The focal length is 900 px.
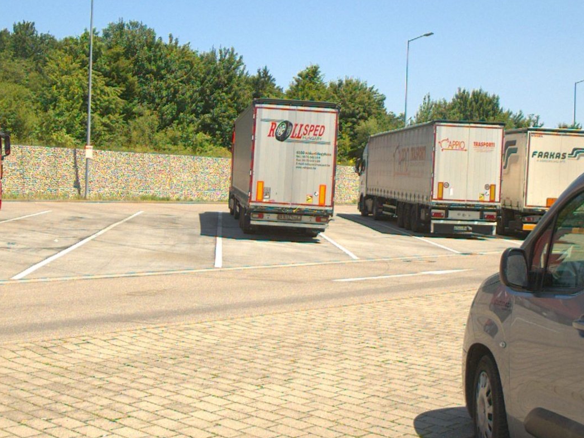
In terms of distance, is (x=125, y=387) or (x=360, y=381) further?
(x=360, y=381)

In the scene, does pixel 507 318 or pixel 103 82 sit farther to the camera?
pixel 103 82

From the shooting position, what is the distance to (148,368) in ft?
23.2

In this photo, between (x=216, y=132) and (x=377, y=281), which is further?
(x=216, y=132)

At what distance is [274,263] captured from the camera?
66.8 feet

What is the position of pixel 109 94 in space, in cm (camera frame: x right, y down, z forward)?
(-1082, -703, 5265)

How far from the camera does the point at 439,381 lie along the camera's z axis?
23.5 ft

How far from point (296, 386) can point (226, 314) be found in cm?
441

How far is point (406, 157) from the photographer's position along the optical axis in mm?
36938

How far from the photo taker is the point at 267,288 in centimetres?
1471

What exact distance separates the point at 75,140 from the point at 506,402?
47146mm

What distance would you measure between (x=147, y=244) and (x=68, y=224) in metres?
6.89

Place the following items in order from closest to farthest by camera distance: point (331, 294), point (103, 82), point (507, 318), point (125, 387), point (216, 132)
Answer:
point (507, 318) → point (125, 387) → point (331, 294) → point (103, 82) → point (216, 132)

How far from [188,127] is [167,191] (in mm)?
6584

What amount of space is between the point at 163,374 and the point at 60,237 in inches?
694

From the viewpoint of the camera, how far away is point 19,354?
7.40m

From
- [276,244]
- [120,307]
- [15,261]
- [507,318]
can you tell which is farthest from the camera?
[276,244]

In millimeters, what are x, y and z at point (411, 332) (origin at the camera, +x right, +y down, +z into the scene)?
(1248, 1129, 9522)

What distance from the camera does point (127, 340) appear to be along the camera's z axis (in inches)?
322

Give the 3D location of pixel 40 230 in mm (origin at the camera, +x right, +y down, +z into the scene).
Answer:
(-7330, 309, 25887)

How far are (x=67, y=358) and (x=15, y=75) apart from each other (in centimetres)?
4649

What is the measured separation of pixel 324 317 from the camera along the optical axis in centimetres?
1028

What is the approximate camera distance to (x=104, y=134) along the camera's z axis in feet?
169
